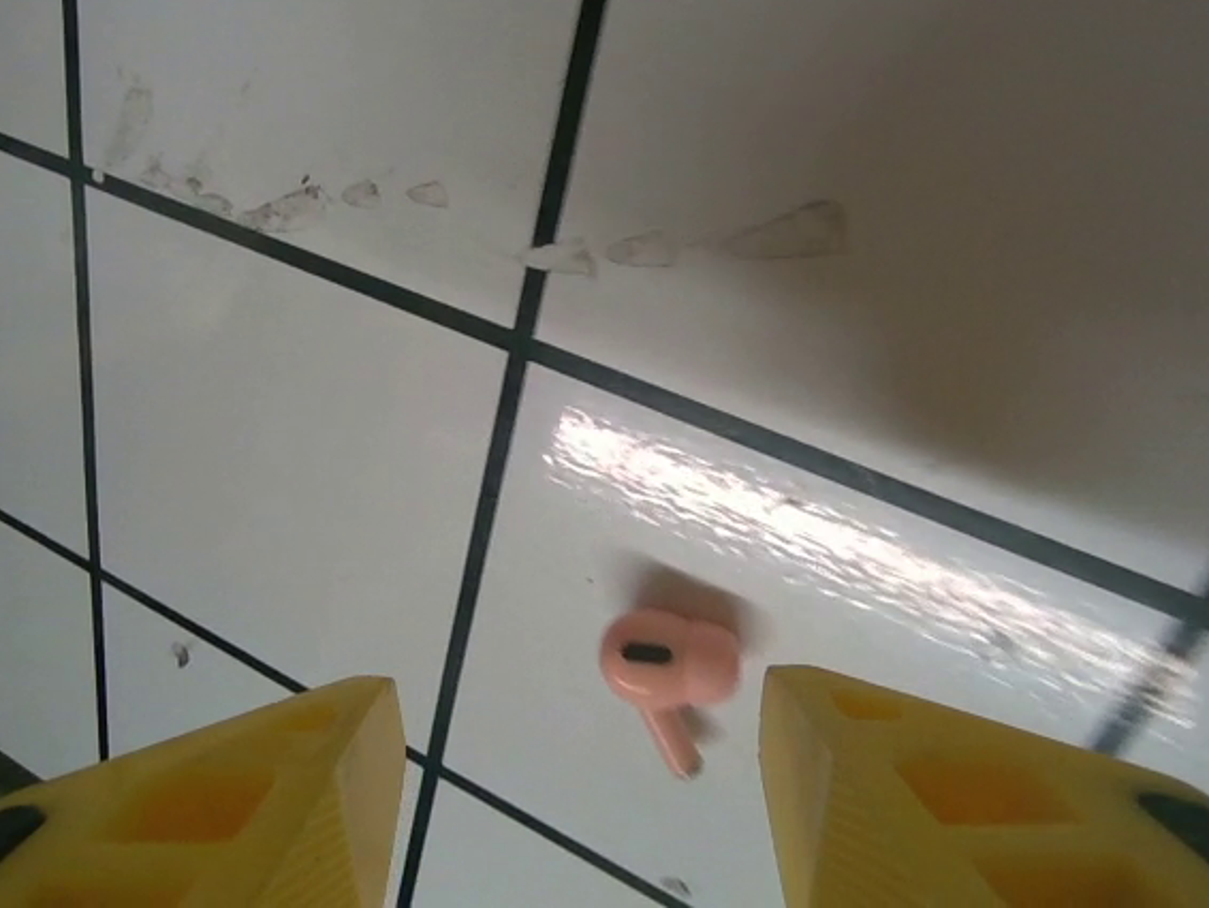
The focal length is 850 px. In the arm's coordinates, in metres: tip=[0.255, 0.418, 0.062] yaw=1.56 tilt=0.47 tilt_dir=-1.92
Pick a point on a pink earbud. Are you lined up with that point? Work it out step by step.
Pink earbud: pixel (667, 663)
Spot straight below the gripper: (702, 536)
Offset right in the image ≈ -0.002 m
Offset up in the image ≈ -0.017 m
Image right, in the arm's axes = (cos(yaw), sin(yaw)) = (cos(1.56), sin(1.56)) = (0.011, 1.000)
Image up, in the arm's axes = (-sin(yaw), cos(yaw)) = (-1.000, 0.011)
Move = offset right × image right + offset up × image up = -0.002 × (0.011, 1.000) + (-0.017) × (-1.000, 0.011) = (0.017, -0.002) m
Goal = tip + move = (0.255, 0.418) + (0.017, -0.002) = (0.272, 0.416) m
Length of the move = √(0.017² + (-0.002)²) = 0.017 m
Lined up (within 0.02 m)? 0.017 < 0.02, so yes
